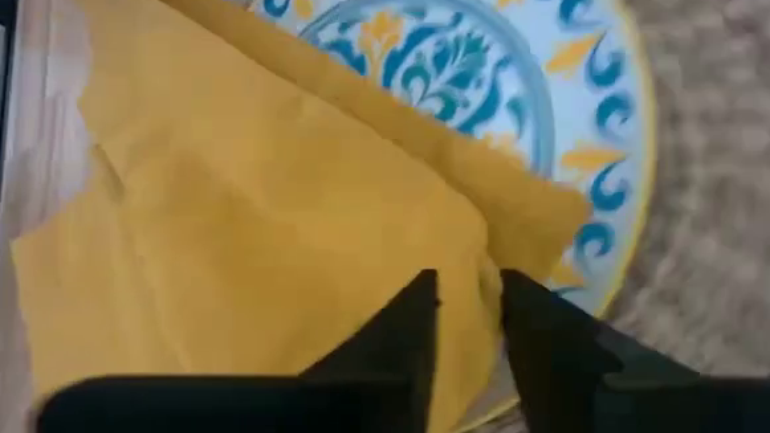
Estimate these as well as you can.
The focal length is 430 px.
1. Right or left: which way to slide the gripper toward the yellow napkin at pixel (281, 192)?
Left, I think.
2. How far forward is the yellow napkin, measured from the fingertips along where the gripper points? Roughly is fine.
Around 3 inches to go.
